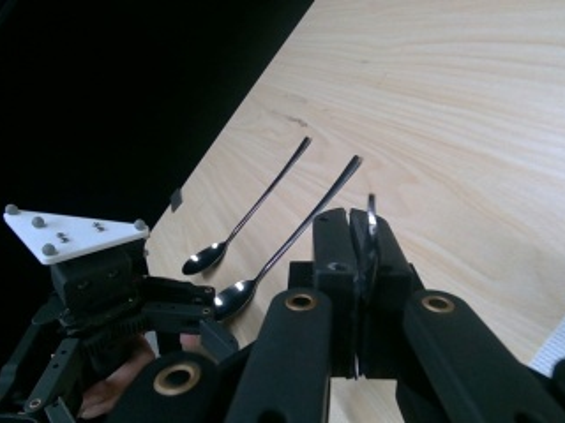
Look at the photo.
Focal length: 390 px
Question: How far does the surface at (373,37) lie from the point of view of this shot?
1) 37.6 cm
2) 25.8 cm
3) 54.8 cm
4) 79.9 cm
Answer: 1

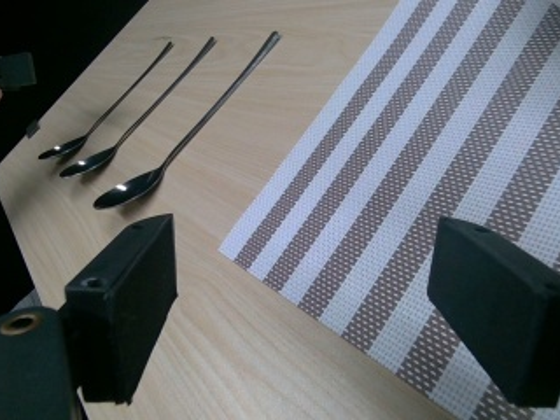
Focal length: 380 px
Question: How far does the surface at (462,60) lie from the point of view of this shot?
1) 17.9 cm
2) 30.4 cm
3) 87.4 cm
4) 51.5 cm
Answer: 1

